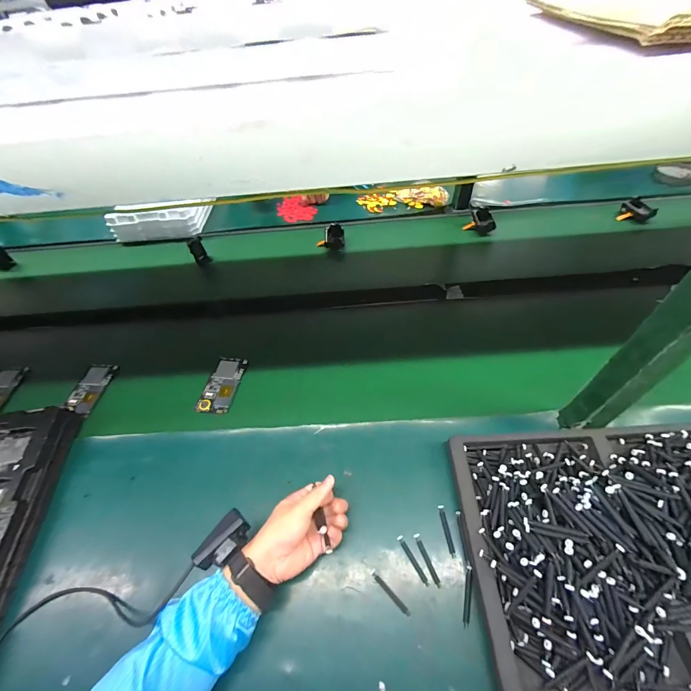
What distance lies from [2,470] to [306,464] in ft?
1.610

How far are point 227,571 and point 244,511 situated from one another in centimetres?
12.5

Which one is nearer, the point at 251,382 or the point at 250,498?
the point at 250,498

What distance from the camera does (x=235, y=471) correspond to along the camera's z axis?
543mm

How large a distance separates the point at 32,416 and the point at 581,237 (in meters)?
1.368

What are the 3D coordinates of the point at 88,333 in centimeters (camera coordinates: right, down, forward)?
(-74.3, -3.5, 95.1)

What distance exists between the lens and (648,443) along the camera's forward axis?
47.7cm

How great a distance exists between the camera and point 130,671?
341 mm

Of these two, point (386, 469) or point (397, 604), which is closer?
point (397, 604)

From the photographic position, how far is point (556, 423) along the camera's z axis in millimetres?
535

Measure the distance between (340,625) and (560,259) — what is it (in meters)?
1.068

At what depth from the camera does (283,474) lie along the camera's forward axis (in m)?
0.538

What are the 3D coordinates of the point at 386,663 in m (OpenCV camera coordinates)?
(0.048, 0.375, 0.387)

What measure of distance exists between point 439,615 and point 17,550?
0.596m

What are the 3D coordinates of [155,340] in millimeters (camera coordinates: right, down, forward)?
(-566, -15, 980)

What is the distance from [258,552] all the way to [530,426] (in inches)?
17.69

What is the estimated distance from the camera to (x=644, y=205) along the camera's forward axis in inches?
35.25

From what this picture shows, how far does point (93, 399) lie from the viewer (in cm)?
65.4

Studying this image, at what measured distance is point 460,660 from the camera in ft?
1.263

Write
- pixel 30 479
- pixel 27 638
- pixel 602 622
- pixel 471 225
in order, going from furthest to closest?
pixel 471 225 > pixel 30 479 > pixel 27 638 > pixel 602 622

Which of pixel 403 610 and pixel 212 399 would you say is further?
pixel 212 399

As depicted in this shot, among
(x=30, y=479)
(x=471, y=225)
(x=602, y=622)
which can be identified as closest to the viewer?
(x=602, y=622)

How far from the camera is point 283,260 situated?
35.65 inches
